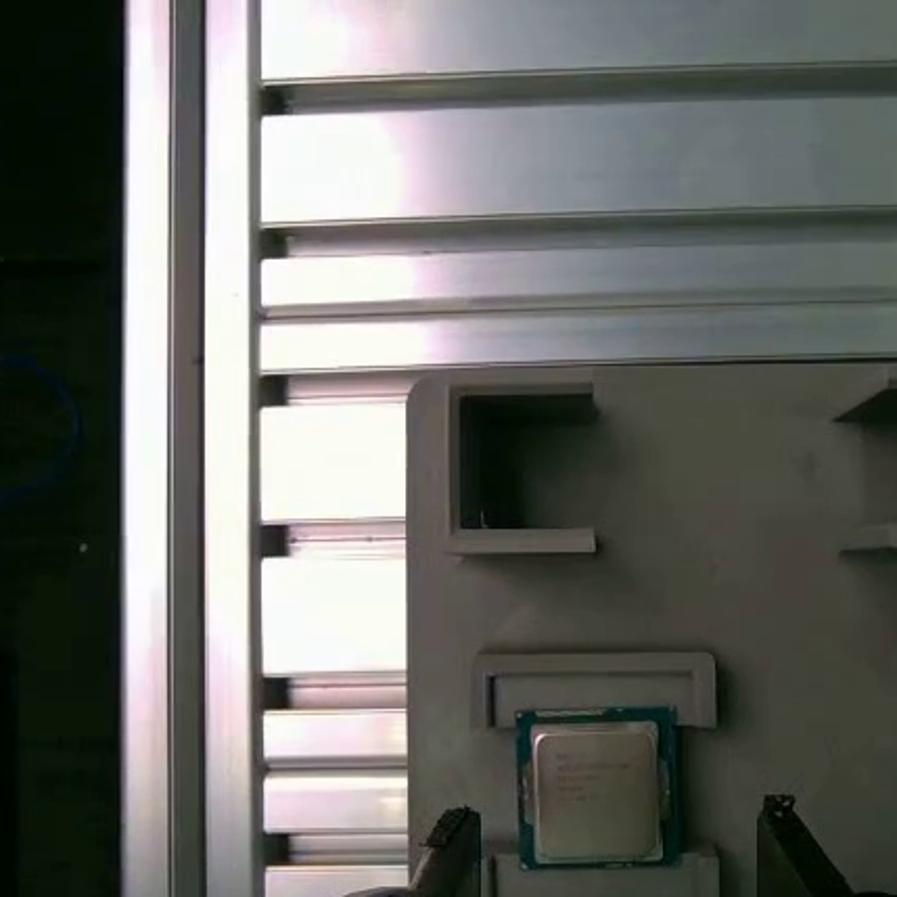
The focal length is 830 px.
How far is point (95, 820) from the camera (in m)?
1.062
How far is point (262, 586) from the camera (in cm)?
21.7
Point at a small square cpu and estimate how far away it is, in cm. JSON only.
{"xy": [599, 793], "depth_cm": 19.2}
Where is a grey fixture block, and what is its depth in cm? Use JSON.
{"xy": [546, 680], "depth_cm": 19.8}
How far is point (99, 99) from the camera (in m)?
1.126
